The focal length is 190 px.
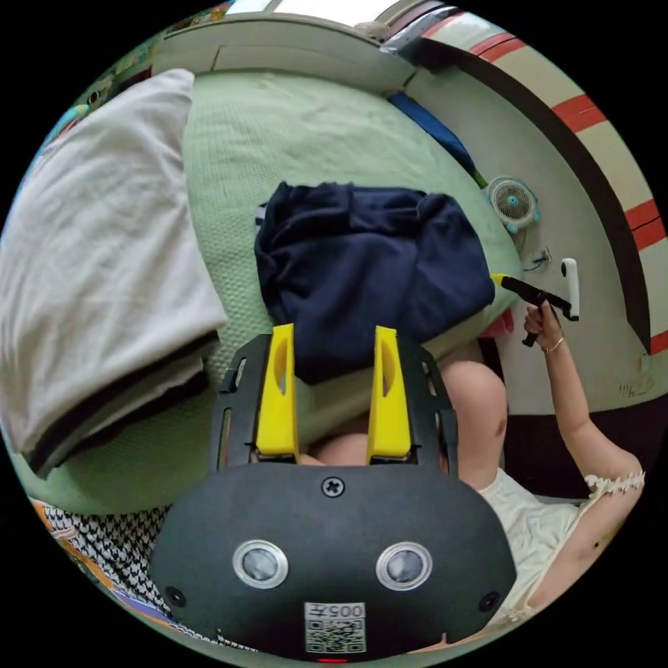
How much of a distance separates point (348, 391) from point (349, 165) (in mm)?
463

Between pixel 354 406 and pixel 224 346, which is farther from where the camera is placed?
pixel 354 406

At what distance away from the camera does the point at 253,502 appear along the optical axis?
0.137ft

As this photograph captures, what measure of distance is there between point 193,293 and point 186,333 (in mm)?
33

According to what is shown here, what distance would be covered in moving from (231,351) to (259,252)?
0.124 m

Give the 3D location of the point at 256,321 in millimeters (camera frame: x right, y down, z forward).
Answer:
(-95, -22, 221)

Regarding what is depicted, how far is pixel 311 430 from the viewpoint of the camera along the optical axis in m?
0.243

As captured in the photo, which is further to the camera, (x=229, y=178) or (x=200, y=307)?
(x=229, y=178)

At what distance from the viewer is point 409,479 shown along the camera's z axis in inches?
1.90

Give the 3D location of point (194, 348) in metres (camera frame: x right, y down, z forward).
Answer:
(-0.110, 0.007, 0.128)

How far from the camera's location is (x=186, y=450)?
16.8cm

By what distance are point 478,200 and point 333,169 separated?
0.841 m

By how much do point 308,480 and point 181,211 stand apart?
211 millimetres

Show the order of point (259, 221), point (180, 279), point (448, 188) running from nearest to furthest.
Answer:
point (180, 279) < point (259, 221) < point (448, 188)

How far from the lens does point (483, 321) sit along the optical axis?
1.647ft

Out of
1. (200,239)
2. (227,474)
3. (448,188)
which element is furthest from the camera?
(448,188)

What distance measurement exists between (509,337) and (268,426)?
1.754 meters

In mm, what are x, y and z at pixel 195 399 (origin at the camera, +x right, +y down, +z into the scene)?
(-159, 68, 181)

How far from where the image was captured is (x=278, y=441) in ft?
0.214

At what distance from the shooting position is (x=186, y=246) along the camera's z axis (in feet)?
0.413

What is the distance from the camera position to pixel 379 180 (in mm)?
354

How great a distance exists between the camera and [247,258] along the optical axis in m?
0.222
